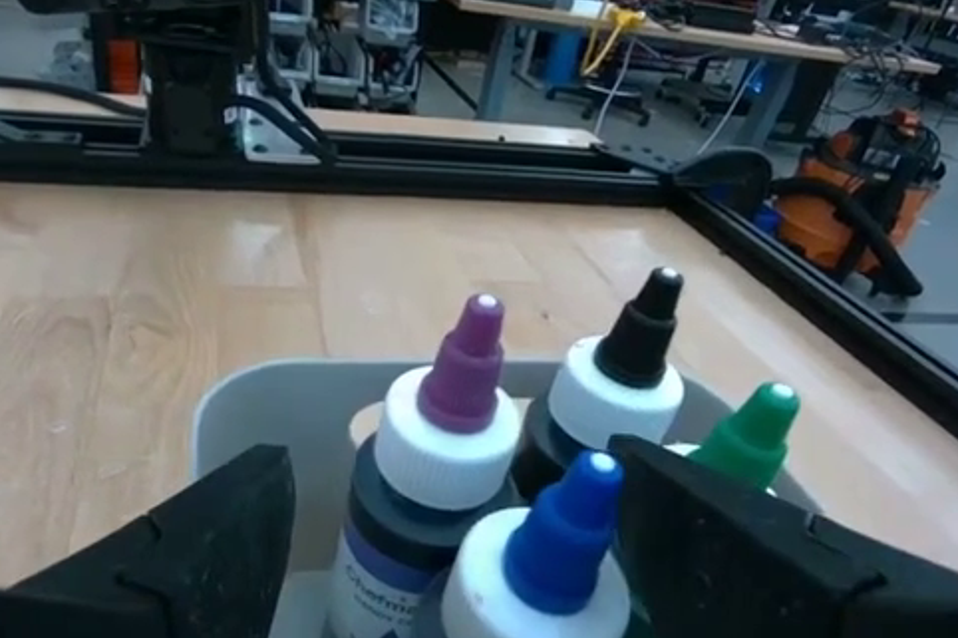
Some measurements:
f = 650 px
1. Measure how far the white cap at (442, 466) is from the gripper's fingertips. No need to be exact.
About 9 millimetres from the white cap at (442, 466).
